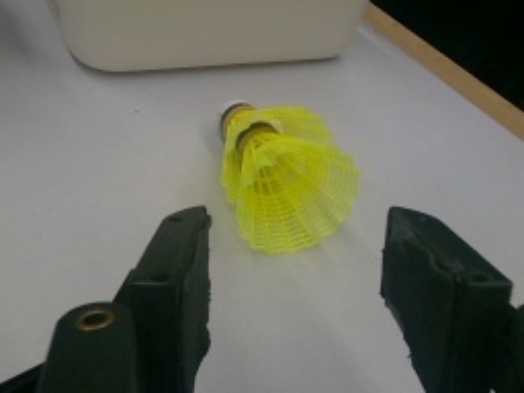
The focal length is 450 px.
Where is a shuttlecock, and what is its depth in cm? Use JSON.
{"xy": [287, 177], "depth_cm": 25.3}
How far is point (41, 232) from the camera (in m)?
0.212
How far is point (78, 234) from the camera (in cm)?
21.5
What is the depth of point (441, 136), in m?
0.354
